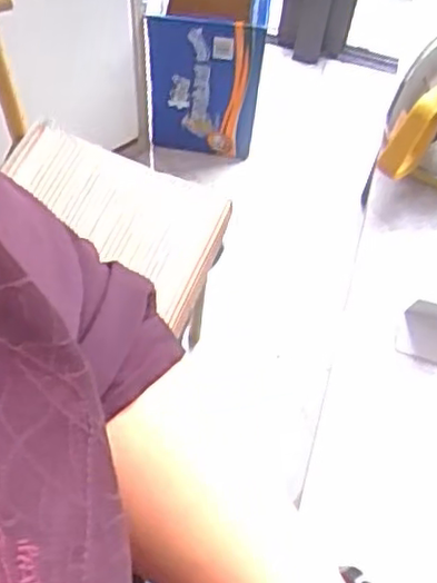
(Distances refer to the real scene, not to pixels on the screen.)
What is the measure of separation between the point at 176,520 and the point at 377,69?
1.775 meters

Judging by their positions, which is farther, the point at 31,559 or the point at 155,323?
the point at 155,323

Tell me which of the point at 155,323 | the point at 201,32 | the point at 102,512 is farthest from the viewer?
the point at 201,32

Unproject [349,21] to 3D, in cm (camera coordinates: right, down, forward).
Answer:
(32.2, -66.4, 184.7)

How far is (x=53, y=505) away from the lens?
178 millimetres

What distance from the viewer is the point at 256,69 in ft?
4.797

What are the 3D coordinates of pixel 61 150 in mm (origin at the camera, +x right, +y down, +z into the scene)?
(-247, -221, 1156)

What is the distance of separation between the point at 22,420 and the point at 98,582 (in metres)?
0.044

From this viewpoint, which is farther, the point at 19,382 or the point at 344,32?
the point at 344,32

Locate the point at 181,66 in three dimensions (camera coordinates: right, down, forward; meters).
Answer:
(-0.074, -0.448, 1.477)

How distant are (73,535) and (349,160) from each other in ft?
6.208

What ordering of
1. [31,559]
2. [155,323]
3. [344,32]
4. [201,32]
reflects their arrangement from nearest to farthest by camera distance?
[31,559] → [155,323] → [201,32] → [344,32]

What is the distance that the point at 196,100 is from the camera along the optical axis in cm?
153.8

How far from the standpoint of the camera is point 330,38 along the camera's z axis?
6.168ft

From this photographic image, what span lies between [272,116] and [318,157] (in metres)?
0.164

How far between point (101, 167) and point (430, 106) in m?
0.619

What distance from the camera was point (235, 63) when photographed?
1.449m

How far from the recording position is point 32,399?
183mm

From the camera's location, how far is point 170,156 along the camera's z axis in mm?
1730

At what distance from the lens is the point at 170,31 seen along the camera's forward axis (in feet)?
4.587

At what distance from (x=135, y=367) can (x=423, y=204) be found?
1.742 ft

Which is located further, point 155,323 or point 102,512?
point 155,323

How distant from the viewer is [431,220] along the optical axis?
0.773 metres
